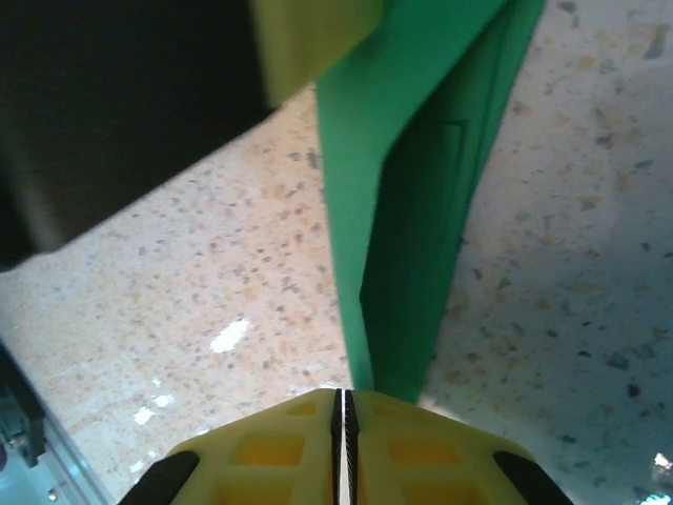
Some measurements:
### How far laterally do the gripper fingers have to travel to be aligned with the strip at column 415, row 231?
Right: 1.5 cm

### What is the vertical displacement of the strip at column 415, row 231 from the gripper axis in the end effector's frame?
Up: 3.8 cm

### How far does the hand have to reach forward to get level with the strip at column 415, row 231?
1.3 cm

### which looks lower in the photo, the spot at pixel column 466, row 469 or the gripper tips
The spot at pixel column 466, row 469

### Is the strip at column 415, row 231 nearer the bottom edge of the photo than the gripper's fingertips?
No

